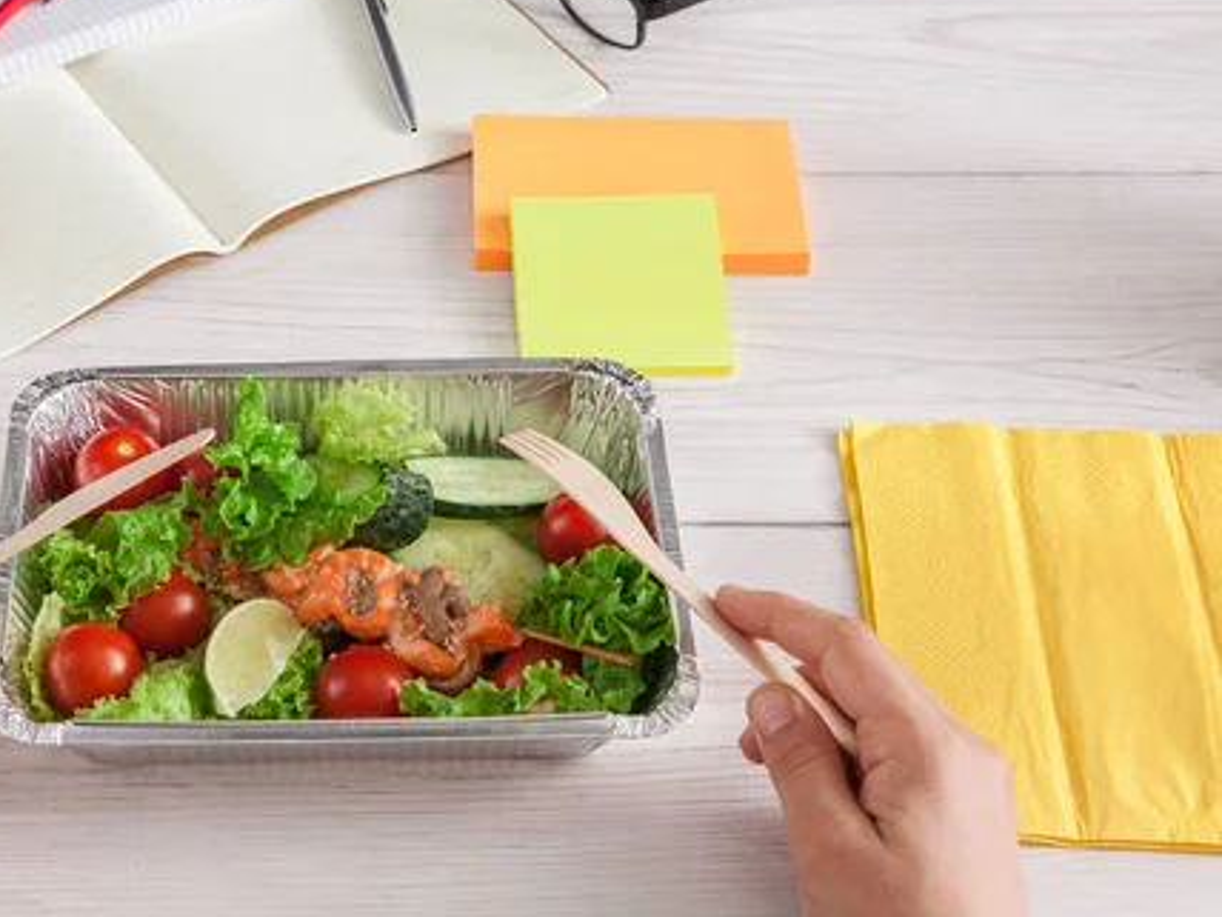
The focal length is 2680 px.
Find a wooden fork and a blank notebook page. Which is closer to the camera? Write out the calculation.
Wooden fork: at (663, 567), depth ≈ 77.6 cm
Blank notebook page: at (104, 4), depth ≈ 98.1 cm
Depths: 77.6 < 98.1
Closer: wooden fork
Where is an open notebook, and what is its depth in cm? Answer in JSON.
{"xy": [58, 135], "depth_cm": 95.4}
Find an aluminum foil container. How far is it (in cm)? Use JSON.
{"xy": [295, 389], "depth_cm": 84.3}
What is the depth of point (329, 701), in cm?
79.1
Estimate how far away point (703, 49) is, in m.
0.998
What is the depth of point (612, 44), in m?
0.995
